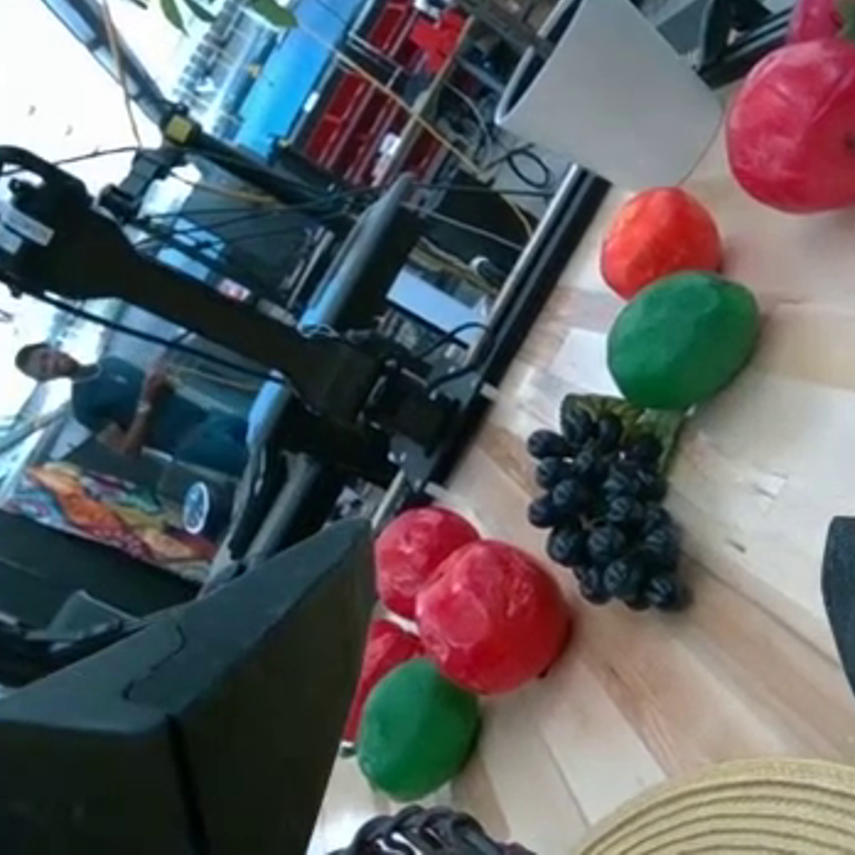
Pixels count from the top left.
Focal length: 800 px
Counting pixel columns from the left edge, does the big red fruit @ x=816, y=138 sit in a lower-numbered column than the red pepper-like fruit @ x=495, y=608?

No.

If you cut the photo vertically between the big red fruit @ x=816, y=138 and the red pepper-like fruit @ x=495, y=608, would the red pepper-like fruit @ x=495, y=608 be on the right-hand piece?

No.

Rotate this image 180 degrees: would the red pepper-like fruit @ x=495, y=608 then appear lower than the big red fruit @ x=816, y=138?

No.

